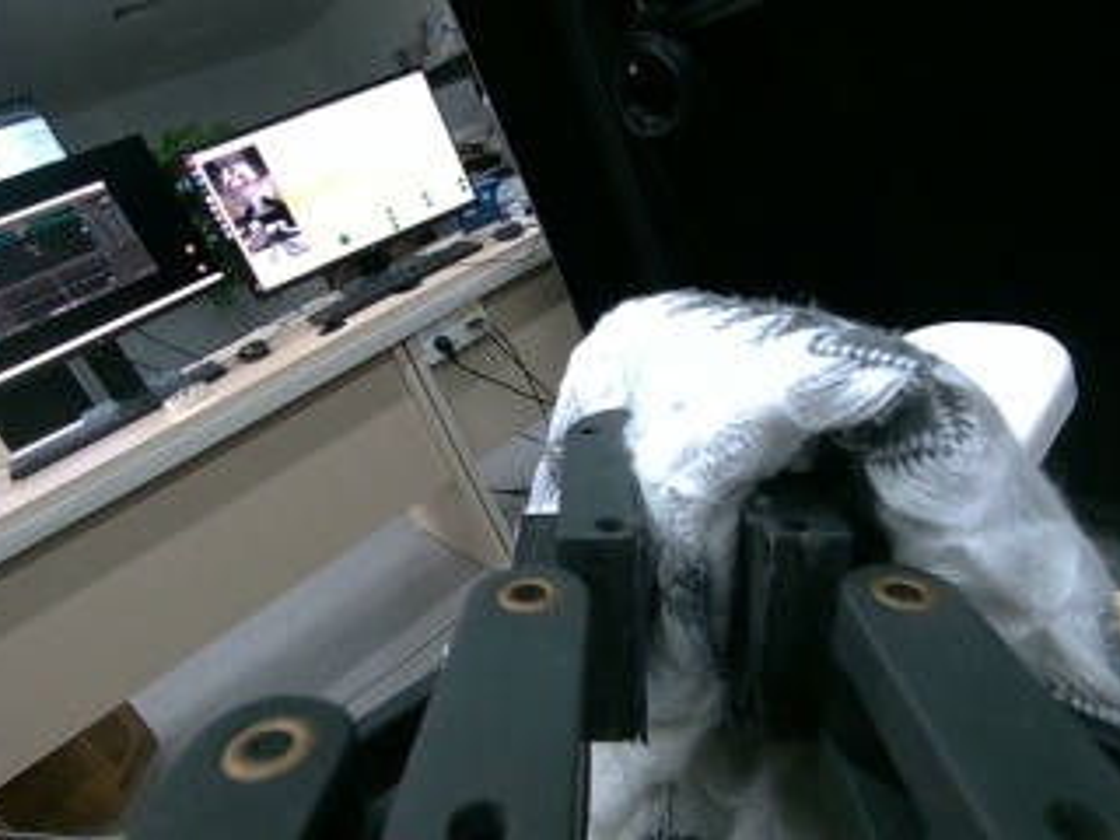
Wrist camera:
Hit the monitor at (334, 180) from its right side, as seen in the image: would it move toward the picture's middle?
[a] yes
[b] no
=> b
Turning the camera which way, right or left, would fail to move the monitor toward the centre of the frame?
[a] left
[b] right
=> b
